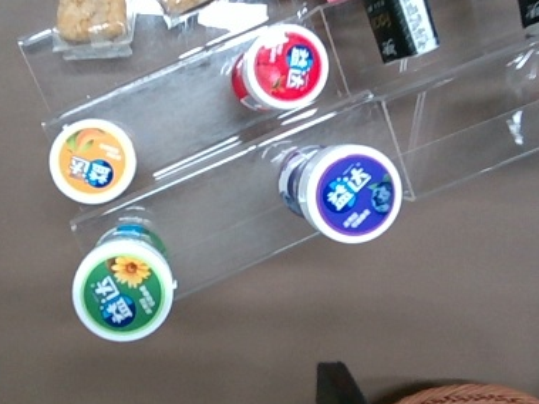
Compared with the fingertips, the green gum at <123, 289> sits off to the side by 3 cm to the left.
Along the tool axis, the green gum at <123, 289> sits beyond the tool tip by 14 cm.
